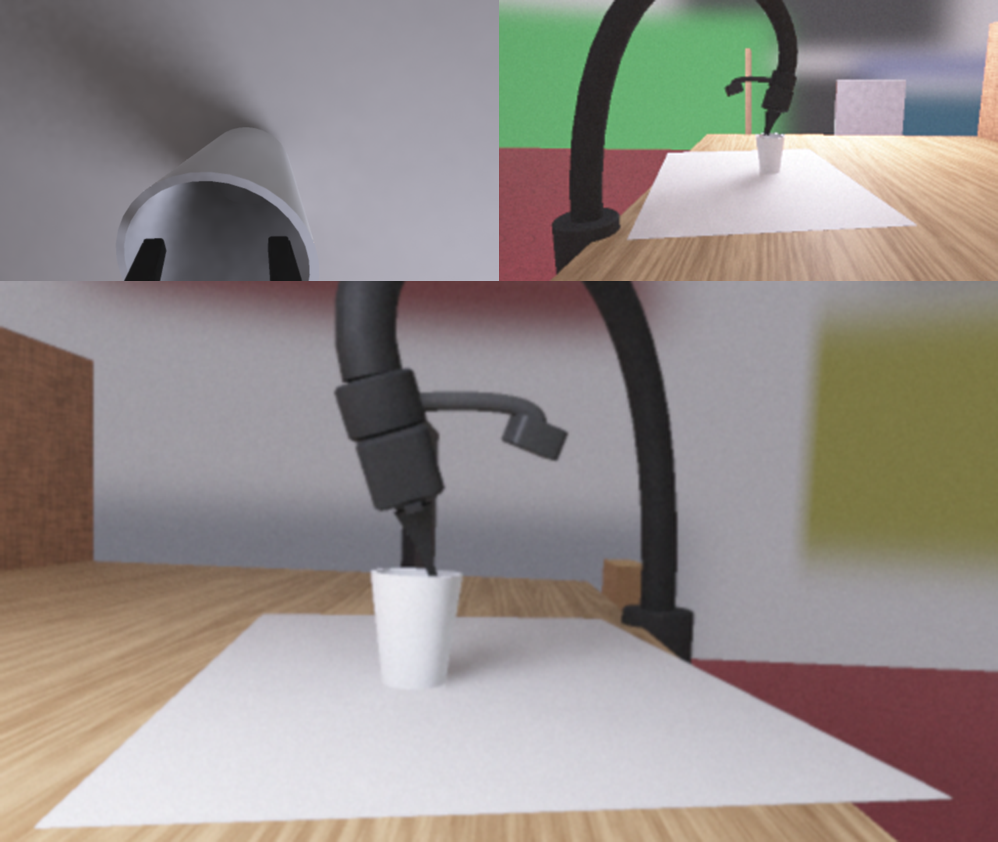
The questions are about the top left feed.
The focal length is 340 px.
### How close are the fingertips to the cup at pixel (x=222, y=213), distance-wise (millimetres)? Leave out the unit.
76

